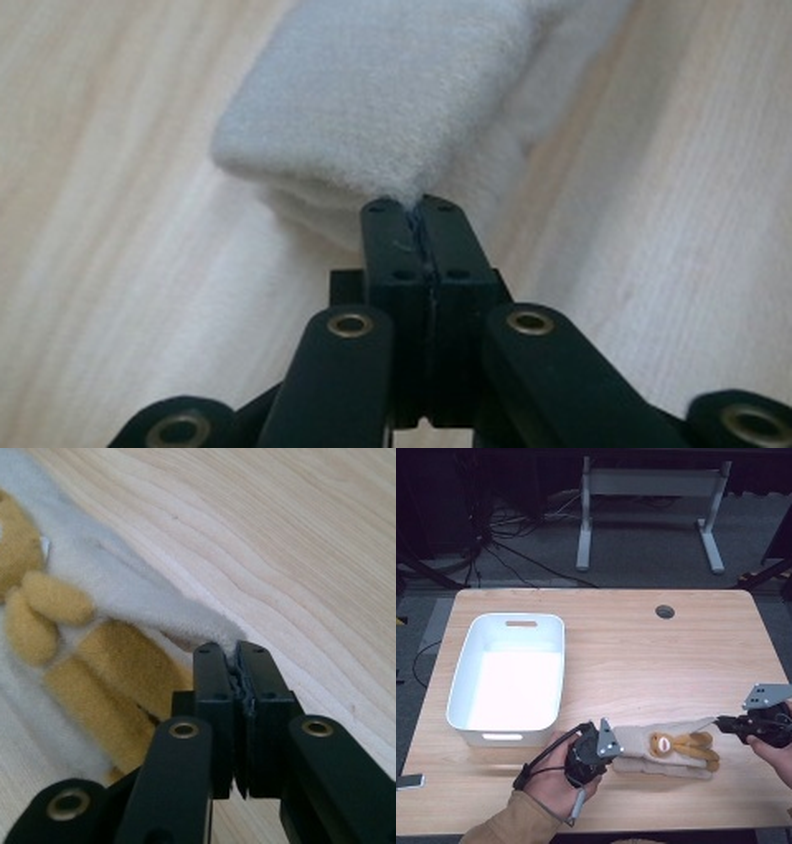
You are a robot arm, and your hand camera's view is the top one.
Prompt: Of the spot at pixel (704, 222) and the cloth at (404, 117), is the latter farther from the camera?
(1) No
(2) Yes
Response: 1

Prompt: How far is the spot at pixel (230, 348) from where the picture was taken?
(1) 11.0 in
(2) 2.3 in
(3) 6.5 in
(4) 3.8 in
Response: 3

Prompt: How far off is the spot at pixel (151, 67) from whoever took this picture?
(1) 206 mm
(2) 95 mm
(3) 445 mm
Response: 1

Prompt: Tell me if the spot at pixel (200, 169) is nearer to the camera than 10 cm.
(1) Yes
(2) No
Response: 2

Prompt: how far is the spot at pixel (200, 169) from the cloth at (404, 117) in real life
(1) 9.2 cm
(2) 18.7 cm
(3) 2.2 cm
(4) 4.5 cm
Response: 1

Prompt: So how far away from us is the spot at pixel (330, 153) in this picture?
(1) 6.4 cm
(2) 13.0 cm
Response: 2

